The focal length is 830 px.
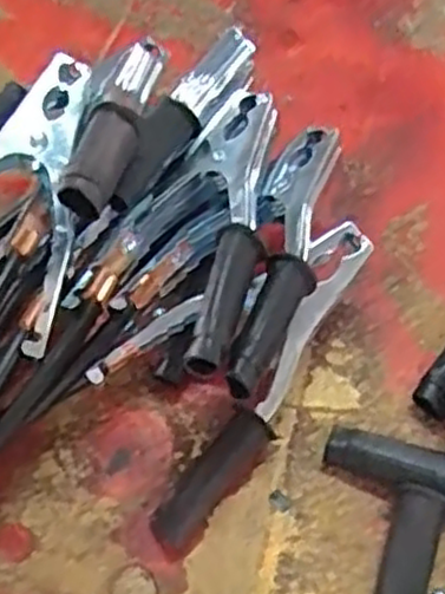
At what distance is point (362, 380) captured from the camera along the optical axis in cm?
39.4

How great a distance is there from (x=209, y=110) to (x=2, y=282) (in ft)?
0.434

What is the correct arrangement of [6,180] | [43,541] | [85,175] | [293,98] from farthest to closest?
[293,98] > [6,180] > [43,541] > [85,175]

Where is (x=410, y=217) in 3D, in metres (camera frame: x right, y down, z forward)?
(0.101, -0.043, 0.442)

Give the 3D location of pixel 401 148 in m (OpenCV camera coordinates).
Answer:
(0.103, -0.086, 0.470)

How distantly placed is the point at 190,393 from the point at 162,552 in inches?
2.79

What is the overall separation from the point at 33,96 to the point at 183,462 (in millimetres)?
176

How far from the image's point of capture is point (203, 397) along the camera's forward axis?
15.23 inches

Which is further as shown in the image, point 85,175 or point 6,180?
point 6,180

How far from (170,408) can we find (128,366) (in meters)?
0.027

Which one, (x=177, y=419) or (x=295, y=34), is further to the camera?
(x=295, y=34)

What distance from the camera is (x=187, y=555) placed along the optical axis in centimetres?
35.1

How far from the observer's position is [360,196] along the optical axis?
17.81 inches

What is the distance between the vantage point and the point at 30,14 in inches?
20.22

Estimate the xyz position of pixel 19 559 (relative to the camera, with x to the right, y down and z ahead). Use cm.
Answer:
(-8.3, 10.7, 35.0)

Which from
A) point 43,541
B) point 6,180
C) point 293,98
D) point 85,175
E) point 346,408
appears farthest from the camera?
point 293,98

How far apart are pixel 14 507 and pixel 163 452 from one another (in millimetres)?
66

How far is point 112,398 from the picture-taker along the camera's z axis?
383mm

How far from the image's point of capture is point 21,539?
35.3 centimetres

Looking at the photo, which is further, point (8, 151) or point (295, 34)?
point (295, 34)

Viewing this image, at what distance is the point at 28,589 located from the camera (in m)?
0.343

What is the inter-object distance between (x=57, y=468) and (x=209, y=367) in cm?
9.6

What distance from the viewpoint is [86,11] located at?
0.517m
